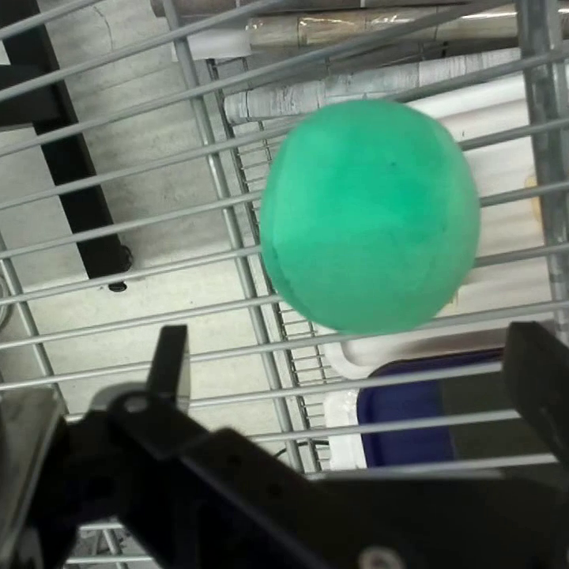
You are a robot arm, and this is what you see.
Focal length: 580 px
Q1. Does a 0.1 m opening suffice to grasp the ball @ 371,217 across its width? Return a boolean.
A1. True

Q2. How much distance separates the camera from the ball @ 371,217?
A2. 154 mm

